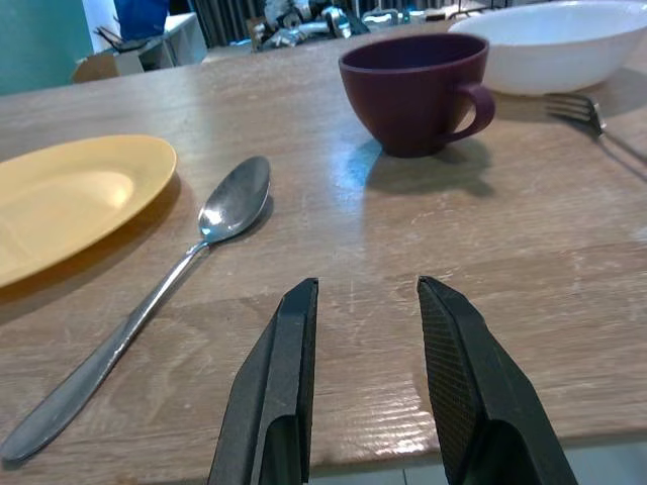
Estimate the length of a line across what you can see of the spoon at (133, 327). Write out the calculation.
Real size ≈ 19.5 cm
Opposite edges: (20, 463), (269, 165)
Size in the image = √((269 - 20)² + (463 - 165)²) = 388 px
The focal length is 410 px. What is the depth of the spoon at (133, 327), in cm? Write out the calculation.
Distance = focal length × real size / size in the image = 410 × 19.5 / 388 = 20.6 cm
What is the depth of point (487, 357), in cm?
7.5
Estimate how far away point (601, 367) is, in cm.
13.6
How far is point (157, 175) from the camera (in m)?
0.290
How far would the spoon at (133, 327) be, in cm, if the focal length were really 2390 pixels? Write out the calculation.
Distance = focal length × real size / size in the image = 2390 × 19.5 / 388 = 120.1 cm
